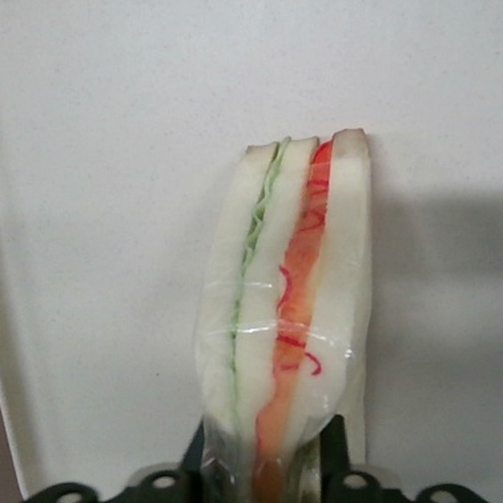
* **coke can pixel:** Coke can not found
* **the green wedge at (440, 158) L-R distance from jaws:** Not in view
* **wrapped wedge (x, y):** (284, 334)
